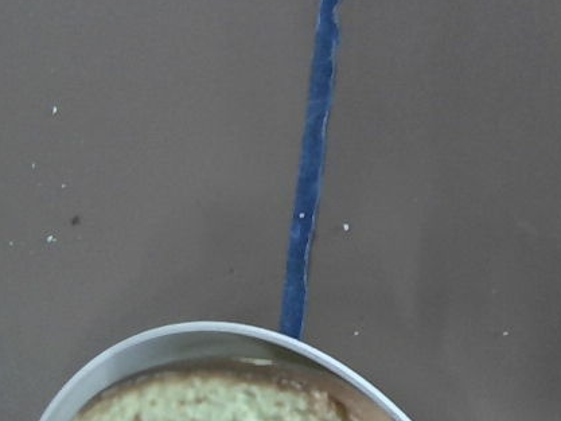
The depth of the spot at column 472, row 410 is 203 mm.
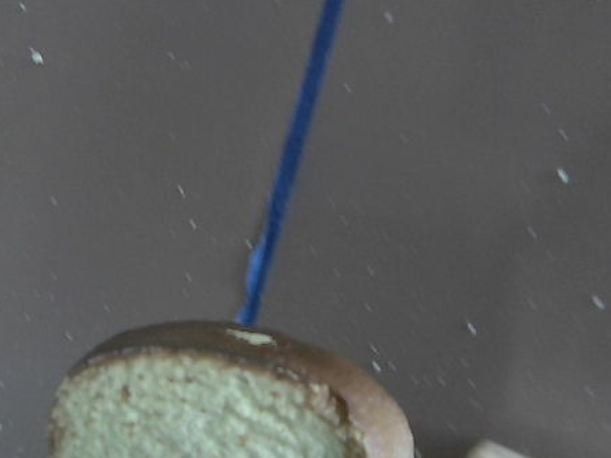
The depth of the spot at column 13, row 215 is 377 mm.
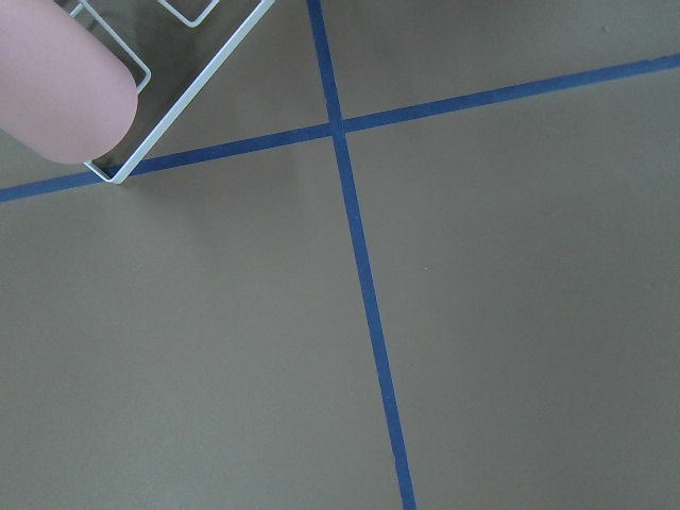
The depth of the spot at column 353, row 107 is 369 mm.
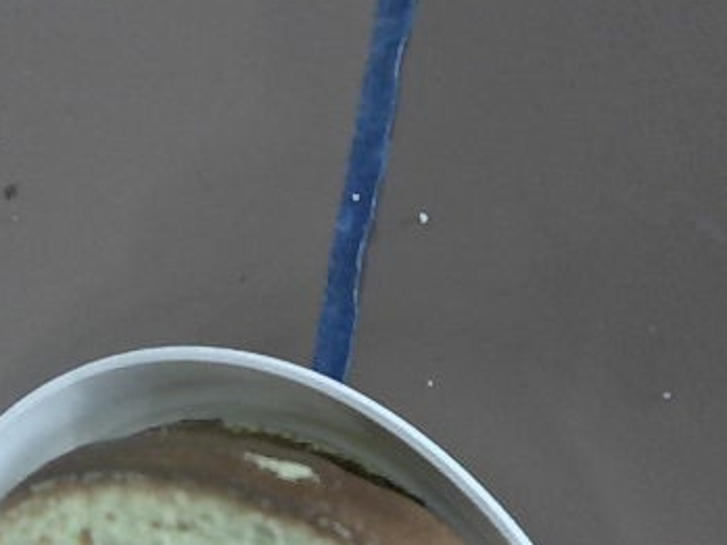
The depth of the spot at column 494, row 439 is 217 mm.
